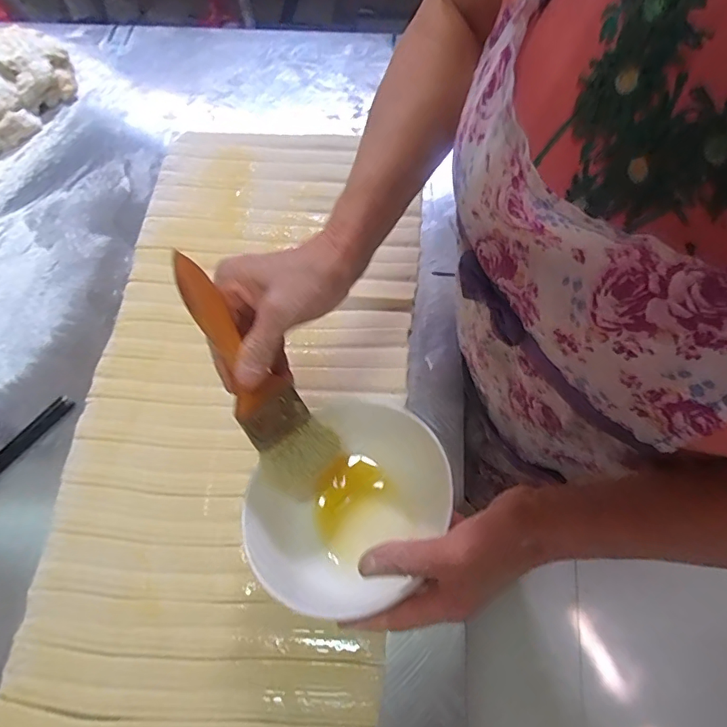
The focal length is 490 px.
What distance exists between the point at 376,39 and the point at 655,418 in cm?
72.7

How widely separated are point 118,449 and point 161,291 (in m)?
0.181

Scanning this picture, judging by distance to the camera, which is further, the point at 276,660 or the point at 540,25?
the point at 276,660

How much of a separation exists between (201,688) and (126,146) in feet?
2.117

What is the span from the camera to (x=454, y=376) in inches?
20.66

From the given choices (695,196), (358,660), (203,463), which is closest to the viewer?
(695,196)

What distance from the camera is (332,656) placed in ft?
1.385

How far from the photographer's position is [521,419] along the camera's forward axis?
400 millimetres

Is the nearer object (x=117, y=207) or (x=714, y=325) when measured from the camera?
(x=714, y=325)

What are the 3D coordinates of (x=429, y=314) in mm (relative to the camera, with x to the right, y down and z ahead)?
(74, -55, 541)

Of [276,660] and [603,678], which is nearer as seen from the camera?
[276,660]

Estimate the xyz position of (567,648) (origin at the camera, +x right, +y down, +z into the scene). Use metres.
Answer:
(0.489, 0.682, 1.165)

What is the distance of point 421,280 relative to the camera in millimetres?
560

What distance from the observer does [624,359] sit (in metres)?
0.216

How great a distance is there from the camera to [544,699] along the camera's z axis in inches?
43.96

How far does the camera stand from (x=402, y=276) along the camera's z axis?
562 mm

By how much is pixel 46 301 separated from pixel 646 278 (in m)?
0.615

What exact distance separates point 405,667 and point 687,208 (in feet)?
1.315

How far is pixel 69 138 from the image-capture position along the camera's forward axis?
0.673 m

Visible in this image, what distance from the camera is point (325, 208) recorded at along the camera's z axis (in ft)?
1.976

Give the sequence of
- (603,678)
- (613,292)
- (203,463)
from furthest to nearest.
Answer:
(603,678)
(203,463)
(613,292)

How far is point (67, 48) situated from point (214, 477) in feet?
2.138

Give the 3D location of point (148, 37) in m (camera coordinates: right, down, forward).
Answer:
(-0.330, -0.499, 0.757)
